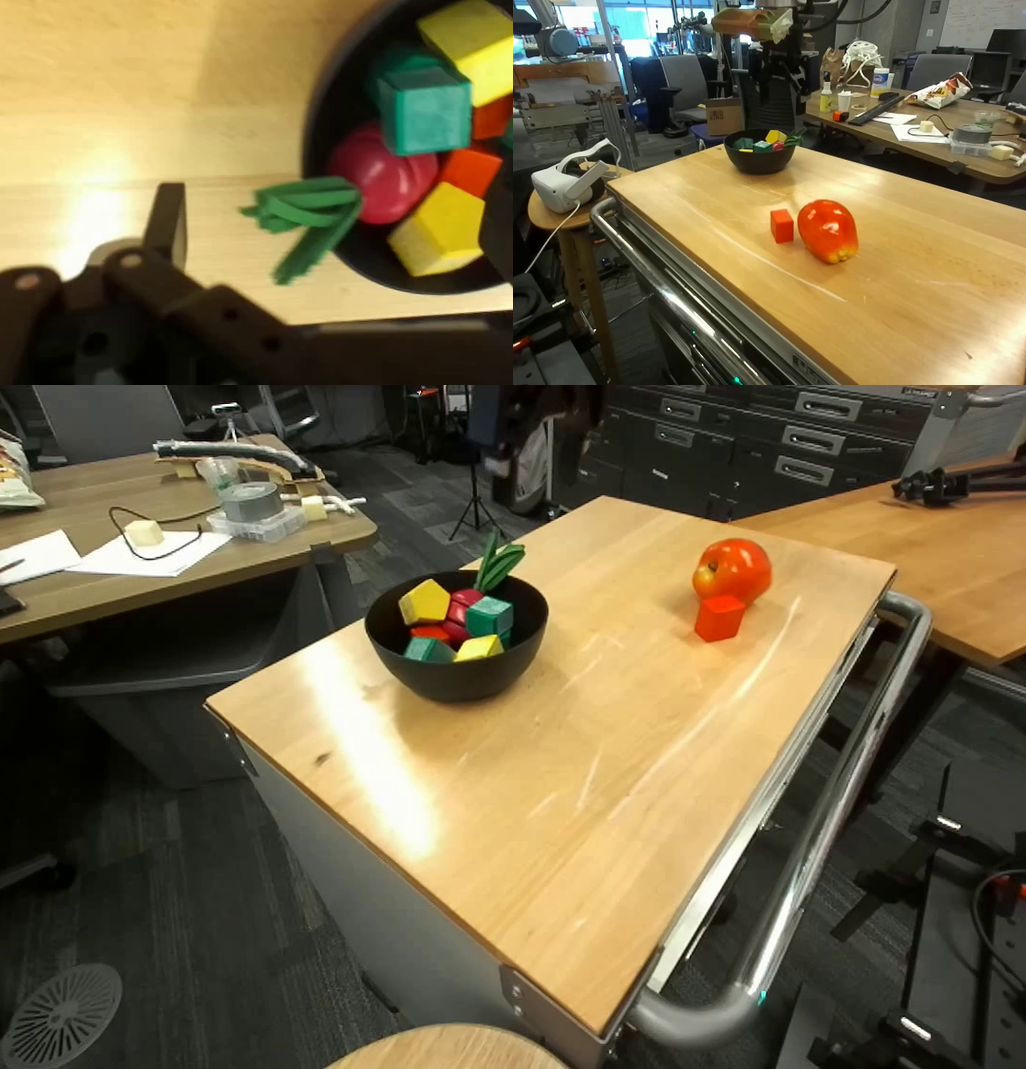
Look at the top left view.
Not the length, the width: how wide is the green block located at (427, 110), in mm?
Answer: 39 millimeters
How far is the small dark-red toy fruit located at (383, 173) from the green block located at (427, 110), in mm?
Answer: 41 millimeters
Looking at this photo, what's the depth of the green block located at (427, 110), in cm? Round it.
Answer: Approximately 24 centimeters.
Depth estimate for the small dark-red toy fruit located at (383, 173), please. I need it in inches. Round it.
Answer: 11 inches from the camera.
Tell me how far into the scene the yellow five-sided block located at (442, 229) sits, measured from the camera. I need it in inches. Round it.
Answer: Estimated at 11 inches.
